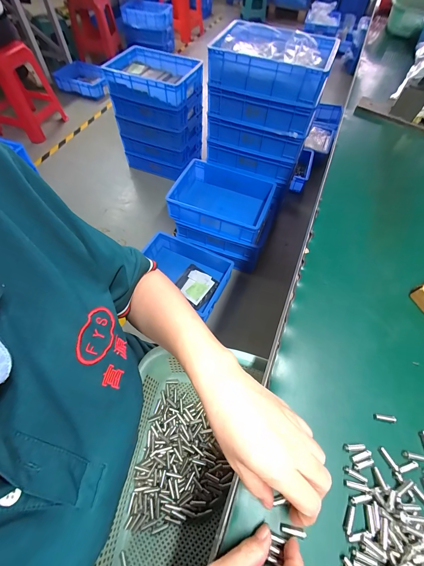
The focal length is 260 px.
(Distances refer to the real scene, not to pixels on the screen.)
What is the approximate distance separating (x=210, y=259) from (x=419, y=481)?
1.032m

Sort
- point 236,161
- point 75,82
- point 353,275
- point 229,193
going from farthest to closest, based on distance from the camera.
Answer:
point 75,82
point 229,193
point 236,161
point 353,275

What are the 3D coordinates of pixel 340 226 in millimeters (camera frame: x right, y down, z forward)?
(210, -93, 419)

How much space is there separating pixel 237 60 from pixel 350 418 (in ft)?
3.472

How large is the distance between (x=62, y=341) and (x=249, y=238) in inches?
36.40

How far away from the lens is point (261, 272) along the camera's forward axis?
4.013ft

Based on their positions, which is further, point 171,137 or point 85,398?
point 171,137

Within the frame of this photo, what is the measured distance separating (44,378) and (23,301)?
55mm

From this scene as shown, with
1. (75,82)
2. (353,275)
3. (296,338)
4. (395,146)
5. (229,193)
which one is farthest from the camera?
(75,82)

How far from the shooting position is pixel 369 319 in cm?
34.0

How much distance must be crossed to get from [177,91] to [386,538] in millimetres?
1493

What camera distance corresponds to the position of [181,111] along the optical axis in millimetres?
1248

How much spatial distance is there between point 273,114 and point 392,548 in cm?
111.5

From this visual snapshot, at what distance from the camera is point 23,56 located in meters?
1.424

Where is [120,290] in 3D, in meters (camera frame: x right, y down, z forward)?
(-0.104, 0.009, 0.291)

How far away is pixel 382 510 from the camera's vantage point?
235 mm

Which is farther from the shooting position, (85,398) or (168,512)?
(168,512)

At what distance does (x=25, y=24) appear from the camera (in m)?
1.788

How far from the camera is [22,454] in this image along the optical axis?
0.515 ft

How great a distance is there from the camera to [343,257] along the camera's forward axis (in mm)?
389

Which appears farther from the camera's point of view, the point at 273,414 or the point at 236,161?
the point at 236,161

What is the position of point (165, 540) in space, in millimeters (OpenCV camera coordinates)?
(-58, 319, 318)

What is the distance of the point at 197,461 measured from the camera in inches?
14.02
